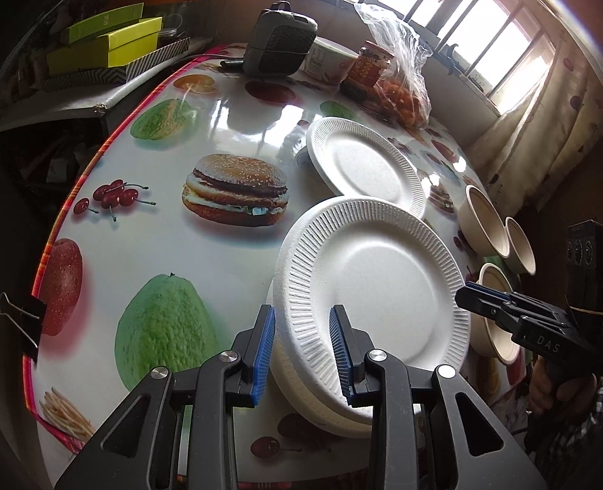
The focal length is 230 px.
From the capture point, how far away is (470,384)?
18.4 cm

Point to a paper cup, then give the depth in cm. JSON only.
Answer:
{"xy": [328, 60], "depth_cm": 34.3}

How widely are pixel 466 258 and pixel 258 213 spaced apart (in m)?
0.297

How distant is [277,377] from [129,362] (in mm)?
99

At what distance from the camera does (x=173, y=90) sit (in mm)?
231

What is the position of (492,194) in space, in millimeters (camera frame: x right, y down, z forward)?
(608, -187, 529)

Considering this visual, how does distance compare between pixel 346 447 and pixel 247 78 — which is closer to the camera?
pixel 346 447

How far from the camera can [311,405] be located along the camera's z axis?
0.121m

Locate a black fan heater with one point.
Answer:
[279, 37]

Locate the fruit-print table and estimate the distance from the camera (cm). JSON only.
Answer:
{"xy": [150, 233], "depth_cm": 15.0}

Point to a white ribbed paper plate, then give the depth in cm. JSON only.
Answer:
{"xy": [380, 279], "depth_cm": 16.7}

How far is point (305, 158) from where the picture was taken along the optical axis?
242mm

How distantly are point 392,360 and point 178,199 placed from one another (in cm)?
18.5

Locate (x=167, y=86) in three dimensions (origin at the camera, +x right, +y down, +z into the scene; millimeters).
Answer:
(-195, -247, 234)

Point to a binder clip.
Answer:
[19,316]

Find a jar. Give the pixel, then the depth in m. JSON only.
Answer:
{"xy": [369, 64], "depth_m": 0.316}

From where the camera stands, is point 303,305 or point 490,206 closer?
point 303,305

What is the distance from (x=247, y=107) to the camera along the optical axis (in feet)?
0.838

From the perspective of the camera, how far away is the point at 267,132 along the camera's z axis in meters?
0.243

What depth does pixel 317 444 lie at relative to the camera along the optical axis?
121 mm

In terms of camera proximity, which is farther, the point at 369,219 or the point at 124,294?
the point at 369,219

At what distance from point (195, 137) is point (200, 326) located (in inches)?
7.44

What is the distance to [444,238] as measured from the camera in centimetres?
27.4
